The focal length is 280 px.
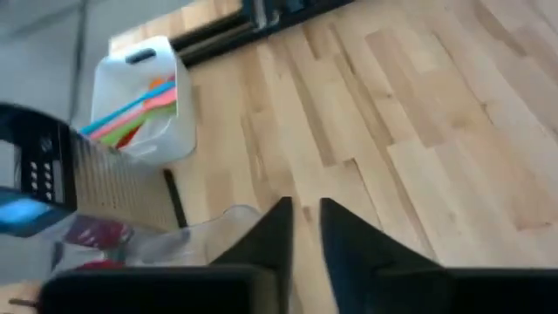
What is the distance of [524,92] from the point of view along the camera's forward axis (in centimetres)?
36.1

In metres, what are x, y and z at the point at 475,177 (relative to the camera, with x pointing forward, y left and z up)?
(0.337, -0.234, -0.022)

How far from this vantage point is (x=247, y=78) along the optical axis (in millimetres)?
483

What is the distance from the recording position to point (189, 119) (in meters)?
0.456

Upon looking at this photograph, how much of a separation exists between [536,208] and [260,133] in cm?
35.2

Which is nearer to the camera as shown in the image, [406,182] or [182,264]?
[406,182]

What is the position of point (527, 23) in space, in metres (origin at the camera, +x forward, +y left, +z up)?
(0.396, -0.349, 0.192)

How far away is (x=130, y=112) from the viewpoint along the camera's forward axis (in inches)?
17.81

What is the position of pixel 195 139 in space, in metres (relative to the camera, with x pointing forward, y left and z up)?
(0.461, 0.140, 0.033)

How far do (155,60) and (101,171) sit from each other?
0.239 m

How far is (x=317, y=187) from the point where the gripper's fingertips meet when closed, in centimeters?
27.4

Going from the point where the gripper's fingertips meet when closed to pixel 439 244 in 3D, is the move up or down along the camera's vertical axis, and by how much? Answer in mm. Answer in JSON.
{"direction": "down", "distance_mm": 78}

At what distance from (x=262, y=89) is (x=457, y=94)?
11.22 inches

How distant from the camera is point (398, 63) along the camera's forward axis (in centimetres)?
42.2

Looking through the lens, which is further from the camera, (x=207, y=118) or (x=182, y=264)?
(x=207, y=118)

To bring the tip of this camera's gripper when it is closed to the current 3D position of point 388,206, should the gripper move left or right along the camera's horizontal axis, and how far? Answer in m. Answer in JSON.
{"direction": "right", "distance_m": 0.122}

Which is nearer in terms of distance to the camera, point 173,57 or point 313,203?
point 313,203

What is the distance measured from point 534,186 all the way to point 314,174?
25.3 centimetres

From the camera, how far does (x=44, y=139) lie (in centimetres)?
27.2

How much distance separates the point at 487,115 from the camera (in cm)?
36.1

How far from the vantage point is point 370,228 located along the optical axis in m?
0.078

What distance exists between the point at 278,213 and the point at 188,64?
0.506 meters

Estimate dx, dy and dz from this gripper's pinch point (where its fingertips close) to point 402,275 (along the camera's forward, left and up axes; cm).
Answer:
(-6.0, -1.1, -0.1)

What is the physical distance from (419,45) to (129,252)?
1.656ft

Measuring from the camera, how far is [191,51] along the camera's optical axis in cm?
52.4
